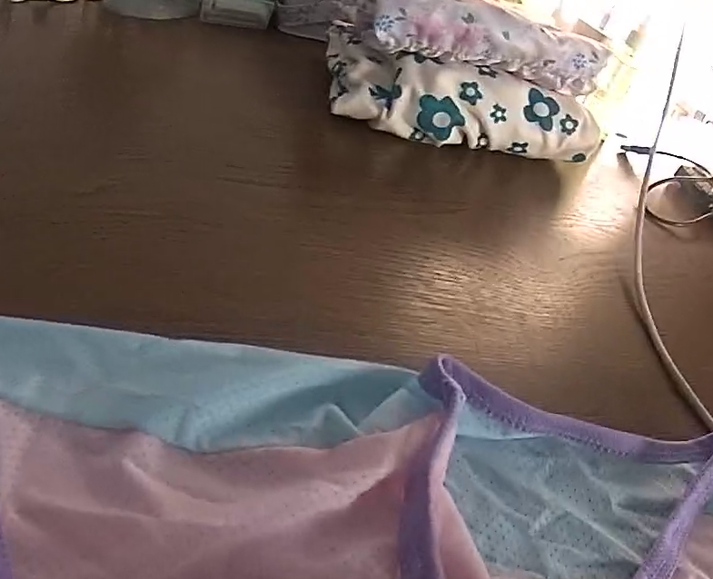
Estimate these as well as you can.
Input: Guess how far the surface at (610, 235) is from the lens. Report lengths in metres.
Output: ~0.404 m
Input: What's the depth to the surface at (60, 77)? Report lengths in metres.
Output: ~0.378 m
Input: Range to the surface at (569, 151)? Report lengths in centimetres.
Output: ~43.9 cm
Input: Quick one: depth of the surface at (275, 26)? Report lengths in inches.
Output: ~21.2 in
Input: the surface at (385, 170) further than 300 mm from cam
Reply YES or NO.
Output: YES
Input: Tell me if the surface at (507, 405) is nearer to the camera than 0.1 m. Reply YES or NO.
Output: NO
